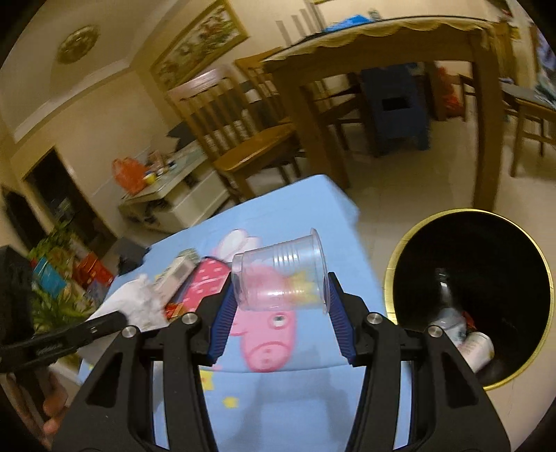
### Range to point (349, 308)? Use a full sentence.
The distance between the lens and point (349, 308) is 8.2 cm.

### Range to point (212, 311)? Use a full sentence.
The distance between the lens and point (212, 311) is 8.5 cm.

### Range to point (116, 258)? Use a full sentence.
The distance between the lens and point (116, 258) is 210.8 cm.

